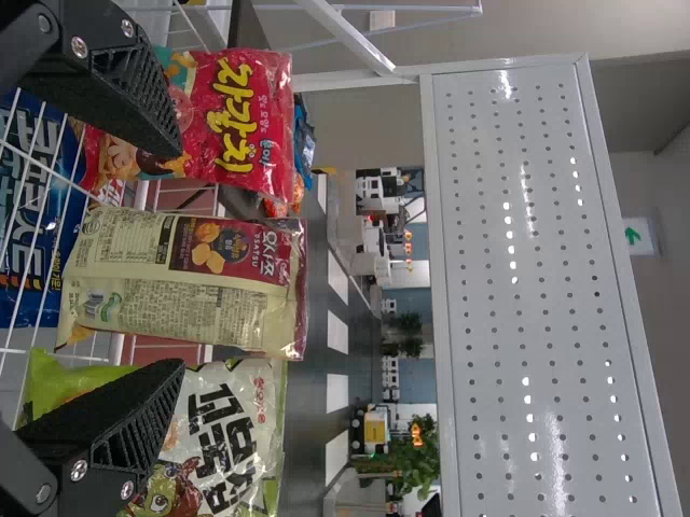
(1) Guess how far point [283, 110] is from the lens.
Solution: Approx. 0.498m.
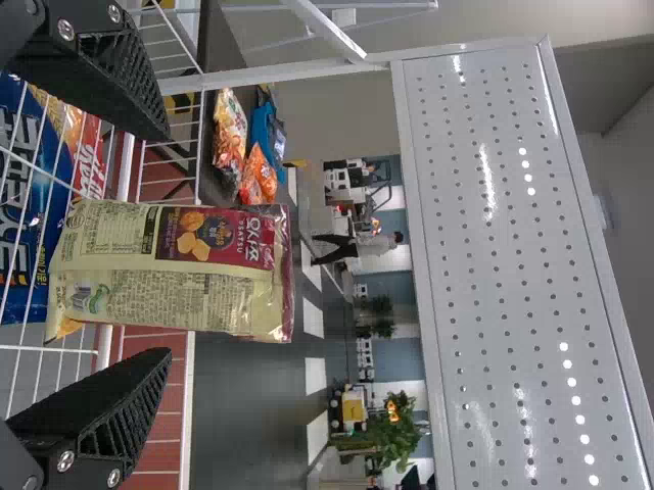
(2) Guess how far point [323, 33] is from the lens.
Solution: Approx. 0.450m.
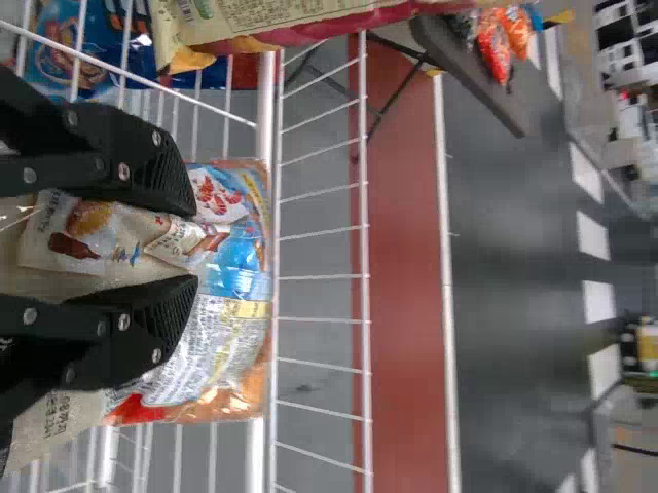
(3) Guess how far point [480, 413] is from the lens.
Solution: Approx. 2.724m.
